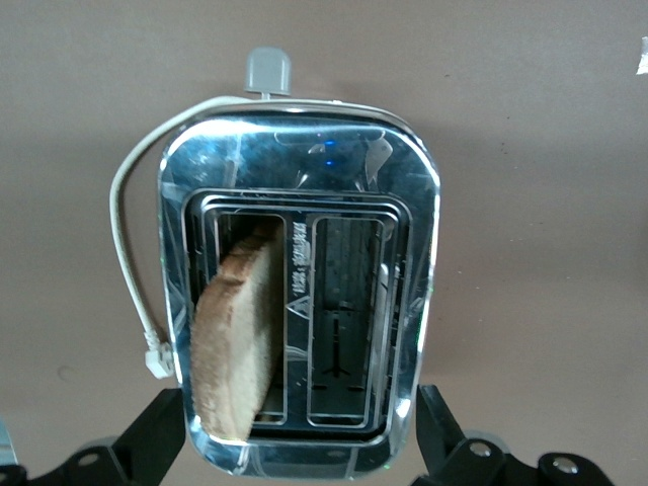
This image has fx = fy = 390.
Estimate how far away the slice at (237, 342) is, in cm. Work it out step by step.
True size ~ 10.7 cm
Opposite edges: (237, 243), (237, 438)
Apparent size = 438 - 243 = 195 px
Depth = focal length * true size / apparent size = 390 * 10.7 / 195 = 21.4 cm
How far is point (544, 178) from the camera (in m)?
0.374
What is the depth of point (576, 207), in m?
0.383
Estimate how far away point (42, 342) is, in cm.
44.4
